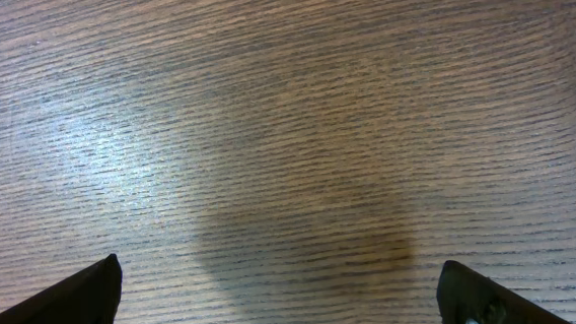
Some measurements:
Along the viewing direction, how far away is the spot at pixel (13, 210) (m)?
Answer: approx. 0.129 metres
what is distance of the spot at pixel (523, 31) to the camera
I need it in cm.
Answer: approx. 10.2 centimetres
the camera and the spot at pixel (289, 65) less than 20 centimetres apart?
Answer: yes
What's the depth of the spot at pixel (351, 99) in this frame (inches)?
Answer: approx. 4.4 inches
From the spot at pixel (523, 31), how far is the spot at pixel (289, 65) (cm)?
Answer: approx. 7.4 centimetres
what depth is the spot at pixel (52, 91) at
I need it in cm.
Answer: approx. 12.3 centimetres
